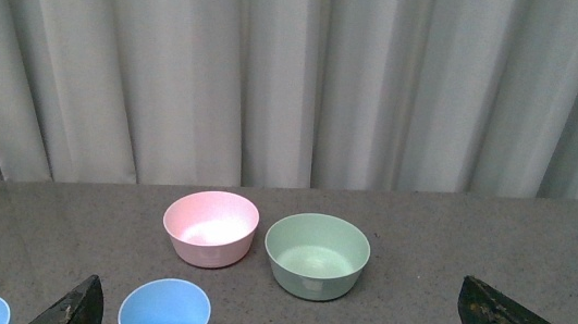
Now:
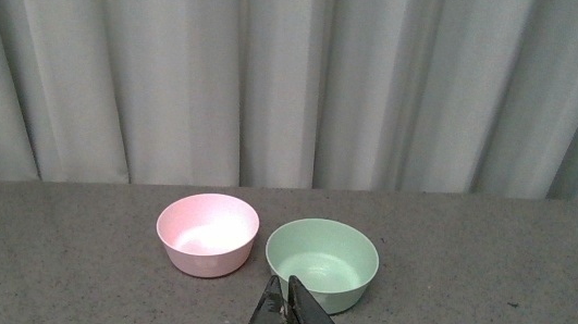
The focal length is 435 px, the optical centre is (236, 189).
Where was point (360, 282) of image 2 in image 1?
[352, 269]
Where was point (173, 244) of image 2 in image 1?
[179, 236]
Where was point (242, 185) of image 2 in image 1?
[243, 185]
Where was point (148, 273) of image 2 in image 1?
[155, 264]
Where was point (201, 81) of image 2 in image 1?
[205, 85]
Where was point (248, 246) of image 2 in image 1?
[249, 239]
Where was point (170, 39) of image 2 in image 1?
[176, 47]
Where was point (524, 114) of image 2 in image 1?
[510, 117]
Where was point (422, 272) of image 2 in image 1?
[413, 263]
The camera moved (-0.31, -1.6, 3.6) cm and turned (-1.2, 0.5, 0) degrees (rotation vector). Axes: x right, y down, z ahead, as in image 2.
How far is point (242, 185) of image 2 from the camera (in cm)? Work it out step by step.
In image 1: (243, 185)
Lens distortion: small
With the camera's turn undone = (243, 185) rotated by (1.2, -0.5, 0) degrees = (239, 176)
Parallax in y = 176 - 185 = -9 px, too small to triangulate
Estimated depth ≈ 69.8 cm
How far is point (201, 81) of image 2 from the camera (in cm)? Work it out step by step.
In image 1: (205, 85)
Lens distortion: small
With the camera's turn undone = (205, 85) rotated by (1.2, -0.5, 0) degrees = (201, 75)
Parallax in y = 75 - 81 = -6 px, too small to triangulate
Estimated depth ≈ 57.2 cm
